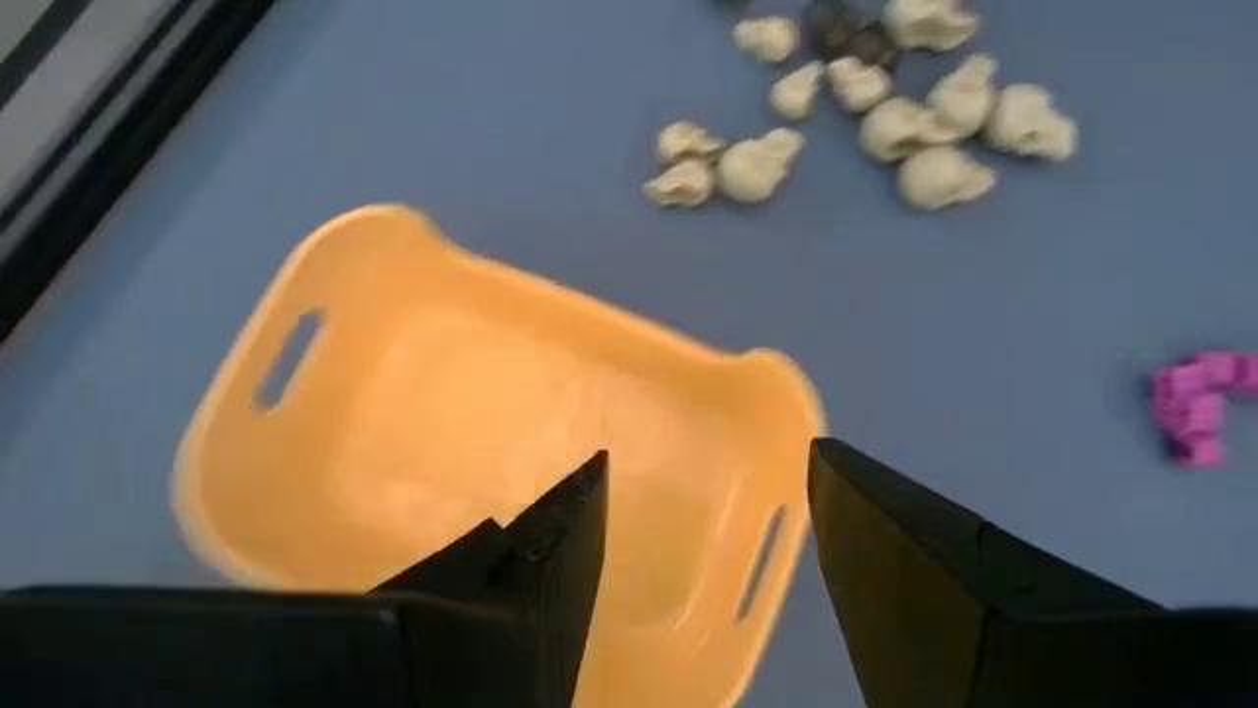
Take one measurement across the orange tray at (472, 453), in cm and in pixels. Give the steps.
Actual size ≈ 16.0 cm
Edge pixels: (226, 356), (792, 577)
Size in pixels = √((792 − 226)² + (577 − 356)²) = 608 px
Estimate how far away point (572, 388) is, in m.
0.223
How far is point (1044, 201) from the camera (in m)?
0.241
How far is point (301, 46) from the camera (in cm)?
26.3
